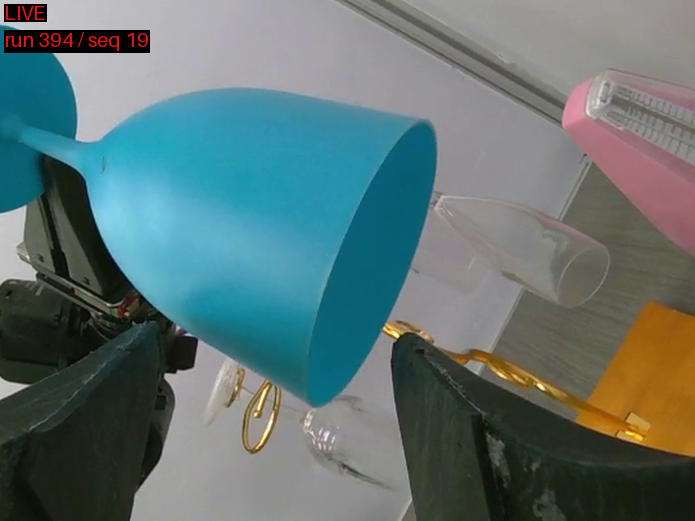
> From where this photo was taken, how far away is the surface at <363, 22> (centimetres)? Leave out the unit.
73.8
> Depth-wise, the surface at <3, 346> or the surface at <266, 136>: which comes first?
surface at <266, 136>
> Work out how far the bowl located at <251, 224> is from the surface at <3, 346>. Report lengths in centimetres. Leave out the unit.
30.6
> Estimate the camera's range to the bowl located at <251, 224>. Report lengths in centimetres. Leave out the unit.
12.9
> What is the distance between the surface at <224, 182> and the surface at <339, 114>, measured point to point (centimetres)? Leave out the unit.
3.4
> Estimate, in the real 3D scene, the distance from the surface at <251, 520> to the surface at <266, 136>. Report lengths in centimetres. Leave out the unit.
79.6
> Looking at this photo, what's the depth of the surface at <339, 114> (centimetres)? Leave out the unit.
14.2
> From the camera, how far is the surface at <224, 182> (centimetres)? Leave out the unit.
13.4
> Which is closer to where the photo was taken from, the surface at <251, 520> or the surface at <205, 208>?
surface at <205, 208>
